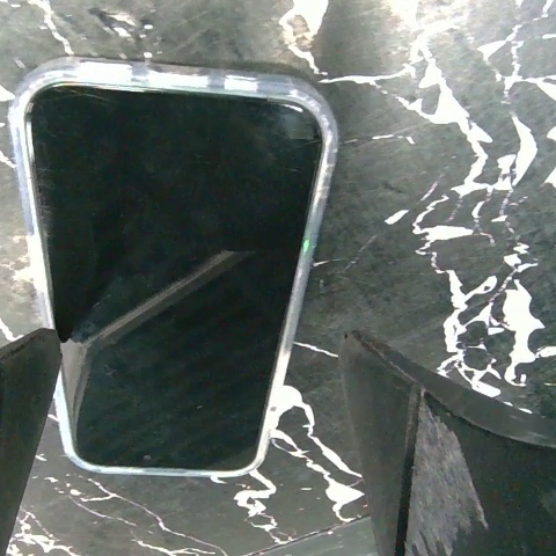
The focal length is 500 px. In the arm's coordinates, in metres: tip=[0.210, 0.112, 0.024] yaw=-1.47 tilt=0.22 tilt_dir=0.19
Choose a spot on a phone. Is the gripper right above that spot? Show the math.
Phone: pixel (176, 156)
Where the gripper would land: (197, 326)
Gap right in the image ≈ -0.005 m
Gap up in the image ≈ 0.054 m
Image right, in the arm's axes = (cos(yaw), sin(yaw)) = (cos(-1.47), sin(-1.47)) = (0.101, -0.995)
Image up, in the arm's axes = (-sin(yaw), cos(yaw)) = (0.995, 0.101)
Move = gap right · image right + gap up · image up = -0.005 · (0.101, -0.995) + 0.054 · (0.995, 0.101) = (0.053, 0.010) m
New position = tip + move = (0.210, 0.112) + (0.053, 0.010) = (0.263, 0.122) m
Length of the move = √(0.053² + 0.010²) = 0.054 m
Lined up (within 0.02 m)? 0.054 ≥ 0.02, so no
